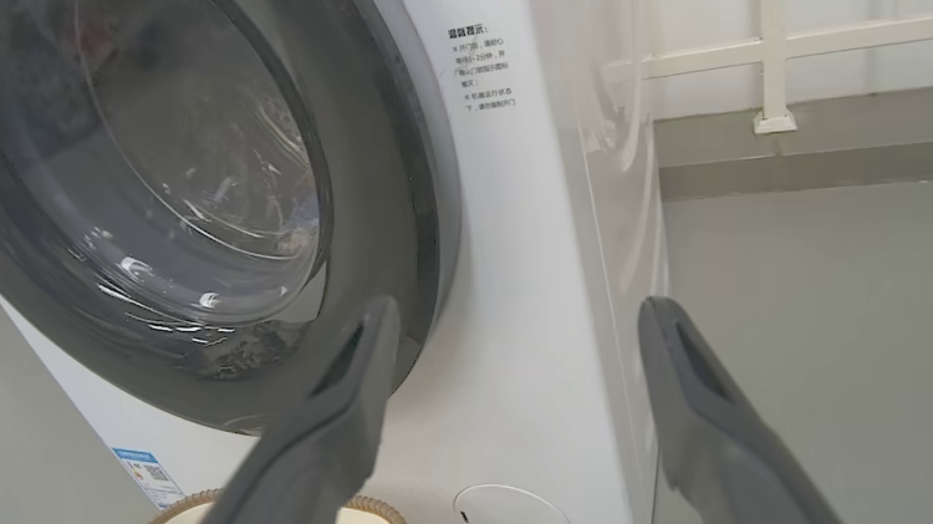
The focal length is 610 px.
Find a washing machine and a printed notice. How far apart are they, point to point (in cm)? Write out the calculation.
Washing machine: pixel (220, 3), depth ≈ 31.9 cm
Printed notice: pixel (475, 44), depth ≈ 30.8 cm
Offset in the image plane ≈ 13.6 cm
Depth offset = 31.9 - 30.8 = 1.1 cm
Total distance = √(offset in the image plane² + depth offset²) = √(13.6² + 1.1²) = 13.6 cm
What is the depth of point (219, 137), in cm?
46.4
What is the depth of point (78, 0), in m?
0.414
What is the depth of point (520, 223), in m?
0.354
